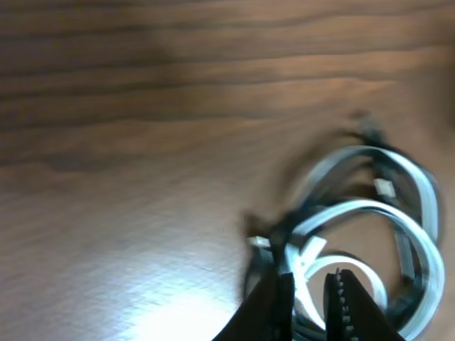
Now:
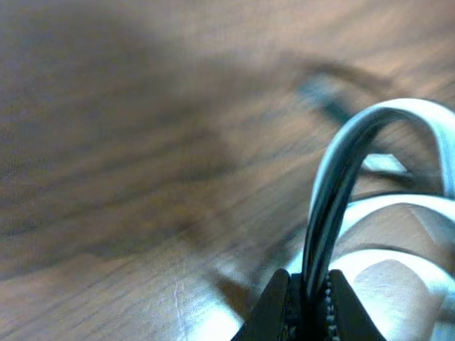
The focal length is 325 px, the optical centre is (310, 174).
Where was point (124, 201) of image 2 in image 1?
[84, 125]
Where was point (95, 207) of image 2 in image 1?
[55, 125]
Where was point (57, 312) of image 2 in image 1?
[3, 208]
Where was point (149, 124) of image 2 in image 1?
[119, 64]
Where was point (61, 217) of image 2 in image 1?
[21, 127]
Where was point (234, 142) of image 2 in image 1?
[191, 96]
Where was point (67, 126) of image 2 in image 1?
[41, 48]
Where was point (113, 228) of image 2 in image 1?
[69, 146]
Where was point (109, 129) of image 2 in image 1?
[81, 60]
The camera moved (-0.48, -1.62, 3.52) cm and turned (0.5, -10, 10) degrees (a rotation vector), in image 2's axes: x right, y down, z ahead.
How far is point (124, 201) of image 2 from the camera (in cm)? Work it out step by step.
In image 1: (84, 125)
Lens distortion: small
Corrected for the turn = (84, 125) rotated by (-0.5, 10, -10) degrees = (156, 164)
Shift in y = 164 − 201 = -37 px
Pixels from centre = 164 − 174 = -10 px
Depth = (focal length × move down − pixels from centre × move ahead) / shift = (325 × (-1.62) − (-10) × 3.52) / (-37) = (-526.5 − (-35.2)) / (-37) = -491.3 / (-37) = 13.3 cm
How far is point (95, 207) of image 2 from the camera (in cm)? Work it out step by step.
In image 1: (55, 125)
Lens distortion: small
Corrected for the turn = (55, 125) rotated by (-0.5, 10, -10) degrees = (133, 169)
Shift in x = 133 − 95 = 38 px
Pixels from centre = 133 − 310 = -177 px
Depth = (focal length × move right − pixels from centre × move ahead) / shift = (325 × (-0.48) − (-177) × 3.52) / 38 = (-156 − (-623.04)) / 38 = 467.04 / 38 = 12.3 cm
